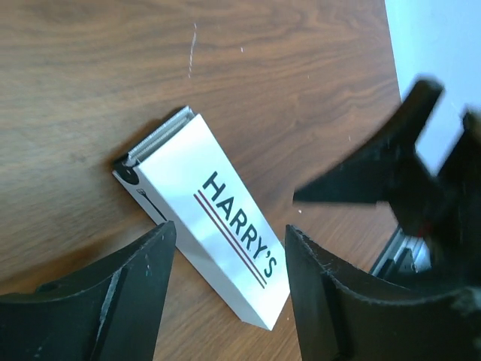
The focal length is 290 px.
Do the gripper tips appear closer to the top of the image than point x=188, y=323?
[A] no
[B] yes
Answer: [B] yes
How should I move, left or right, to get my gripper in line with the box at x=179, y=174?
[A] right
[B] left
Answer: [B] left
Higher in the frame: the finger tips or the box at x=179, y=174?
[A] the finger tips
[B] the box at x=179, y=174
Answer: [B] the box at x=179, y=174
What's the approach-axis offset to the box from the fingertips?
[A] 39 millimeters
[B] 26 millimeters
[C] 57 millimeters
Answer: [A] 39 millimeters
